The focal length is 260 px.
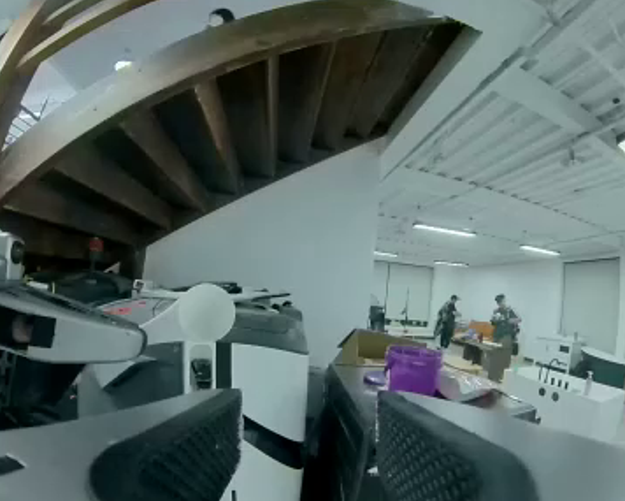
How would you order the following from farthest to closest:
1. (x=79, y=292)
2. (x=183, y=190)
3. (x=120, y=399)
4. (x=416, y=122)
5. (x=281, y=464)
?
1. (x=416, y=122)
2. (x=183, y=190)
3. (x=79, y=292)
4. (x=281, y=464)
5. (x=120, y=399)

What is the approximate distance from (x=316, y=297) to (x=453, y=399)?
140.4 cm

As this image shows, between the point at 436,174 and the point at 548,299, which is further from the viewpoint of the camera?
the point at 548,299

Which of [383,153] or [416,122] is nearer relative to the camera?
[416,122]

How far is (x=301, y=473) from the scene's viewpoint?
697 millimetres

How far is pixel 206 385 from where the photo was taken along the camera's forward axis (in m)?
0.58

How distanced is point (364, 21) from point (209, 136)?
79.8 cm

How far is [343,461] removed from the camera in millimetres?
671

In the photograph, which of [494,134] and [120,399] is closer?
[120,399]

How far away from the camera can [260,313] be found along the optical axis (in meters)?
0.76

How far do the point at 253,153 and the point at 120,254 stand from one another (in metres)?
1.29

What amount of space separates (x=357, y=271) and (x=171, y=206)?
152.1 cm

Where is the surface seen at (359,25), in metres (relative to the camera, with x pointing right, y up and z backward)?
(0.179, 0.840, -0.823)

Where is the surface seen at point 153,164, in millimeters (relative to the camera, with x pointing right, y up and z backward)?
(-715, 397, -1064)

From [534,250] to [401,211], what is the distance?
2732 mm

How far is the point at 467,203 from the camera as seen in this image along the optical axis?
357.1 centimetres

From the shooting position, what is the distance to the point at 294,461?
0.67m

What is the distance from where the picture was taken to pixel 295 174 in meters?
2.04

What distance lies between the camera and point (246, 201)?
6.430 ft

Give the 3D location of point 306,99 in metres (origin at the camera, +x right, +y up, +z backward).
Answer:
(-0.028, 0.783, -1.278)

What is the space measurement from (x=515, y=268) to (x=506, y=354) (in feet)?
6.82

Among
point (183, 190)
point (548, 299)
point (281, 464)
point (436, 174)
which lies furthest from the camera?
point (548, 299)

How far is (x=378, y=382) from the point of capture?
0.86m
